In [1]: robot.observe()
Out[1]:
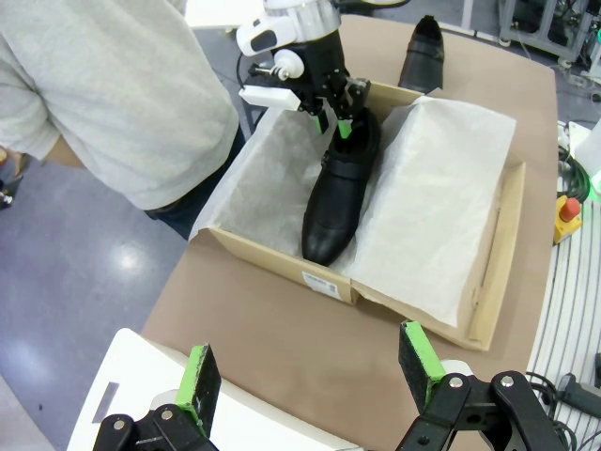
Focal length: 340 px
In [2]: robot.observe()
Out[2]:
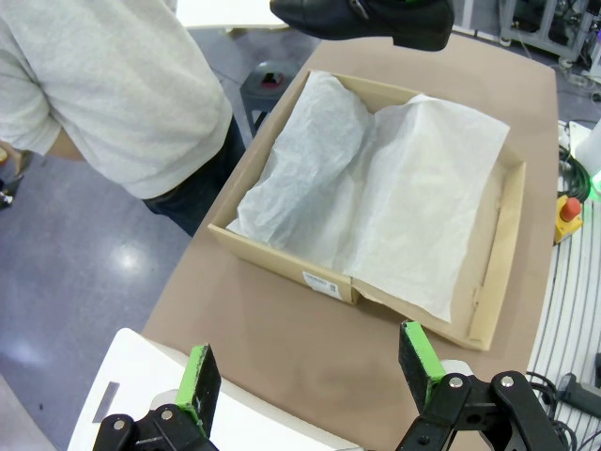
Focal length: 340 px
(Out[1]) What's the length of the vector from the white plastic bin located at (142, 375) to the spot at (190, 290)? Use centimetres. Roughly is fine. 17 centimeters
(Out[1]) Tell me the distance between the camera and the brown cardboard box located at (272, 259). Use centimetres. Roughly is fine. 45 centimeters
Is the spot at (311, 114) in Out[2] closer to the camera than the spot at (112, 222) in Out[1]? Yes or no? yes
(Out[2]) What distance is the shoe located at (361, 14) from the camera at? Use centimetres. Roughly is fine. 37 centimeters
